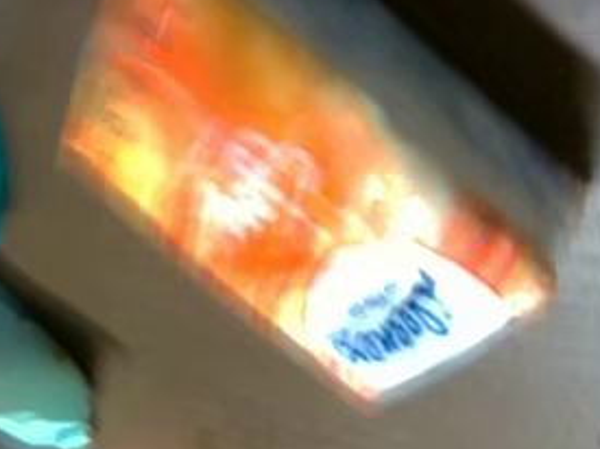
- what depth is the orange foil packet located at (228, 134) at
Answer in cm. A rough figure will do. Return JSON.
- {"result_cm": 10}
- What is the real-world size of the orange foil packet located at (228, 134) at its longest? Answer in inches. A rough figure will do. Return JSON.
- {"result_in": 3}
